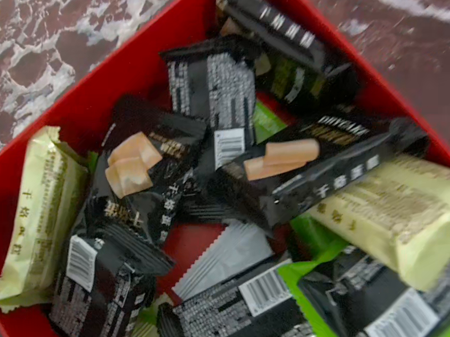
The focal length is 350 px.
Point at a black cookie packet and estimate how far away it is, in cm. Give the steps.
Position in the image: (361, 140)
Edge pixels: (229, 205), (398, 117)
Size in pixels = √((398 − 229)² + (205 − 117)²) = 191 px
True size ≈ 7.6 cm
Depth = focal length × true size / size in pixels = 350 × 7.6 / 191 = 13.9 cm
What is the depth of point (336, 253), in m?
0.143
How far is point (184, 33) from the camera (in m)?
0.174
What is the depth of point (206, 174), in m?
0.173
